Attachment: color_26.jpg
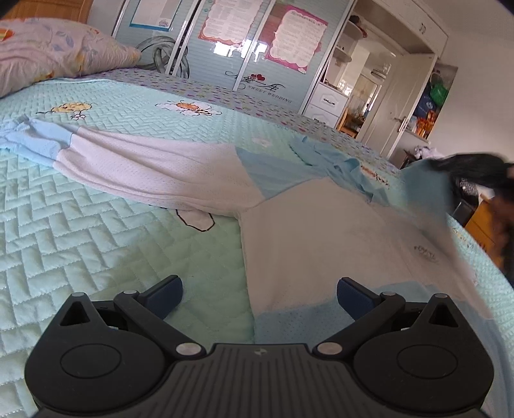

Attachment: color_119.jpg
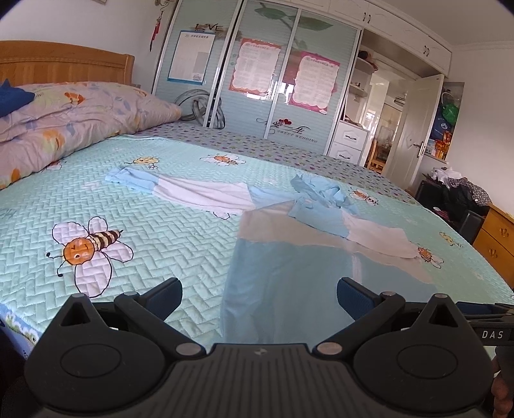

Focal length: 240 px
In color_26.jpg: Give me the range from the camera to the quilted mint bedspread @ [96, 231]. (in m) 0.150
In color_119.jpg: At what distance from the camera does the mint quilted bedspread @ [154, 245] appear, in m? 0.353
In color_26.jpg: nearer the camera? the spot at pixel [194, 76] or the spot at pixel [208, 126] spot at pixel [208, 126]
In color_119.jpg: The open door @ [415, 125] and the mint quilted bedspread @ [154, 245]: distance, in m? 3.347
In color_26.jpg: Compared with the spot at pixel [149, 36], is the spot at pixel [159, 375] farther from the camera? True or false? False
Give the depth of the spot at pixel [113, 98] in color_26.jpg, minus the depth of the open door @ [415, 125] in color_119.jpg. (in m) -2.065
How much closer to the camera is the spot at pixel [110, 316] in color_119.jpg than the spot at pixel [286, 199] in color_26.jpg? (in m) 0.211
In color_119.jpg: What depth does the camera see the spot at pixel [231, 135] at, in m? 1.502
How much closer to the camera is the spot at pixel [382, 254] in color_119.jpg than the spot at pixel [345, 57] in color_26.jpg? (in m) 1.645
